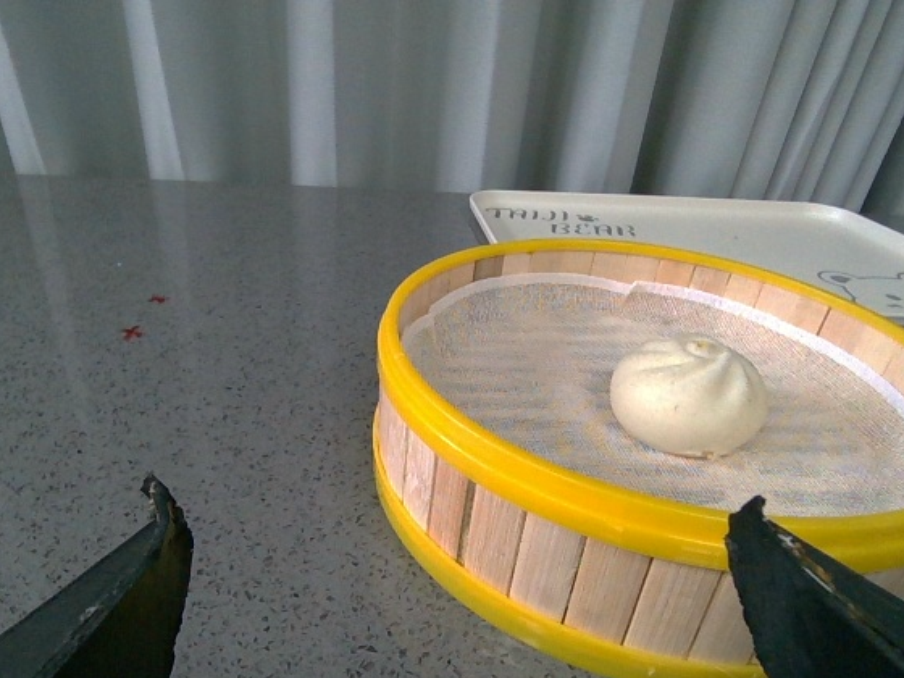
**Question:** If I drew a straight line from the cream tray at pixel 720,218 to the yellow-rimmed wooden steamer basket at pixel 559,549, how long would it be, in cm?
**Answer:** 58.9 centimetres

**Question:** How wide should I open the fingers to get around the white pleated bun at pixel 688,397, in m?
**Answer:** 0.058 metres

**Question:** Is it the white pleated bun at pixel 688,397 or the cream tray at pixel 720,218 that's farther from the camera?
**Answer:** The cream tray

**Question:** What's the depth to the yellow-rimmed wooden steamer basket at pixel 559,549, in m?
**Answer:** 0.185 metres

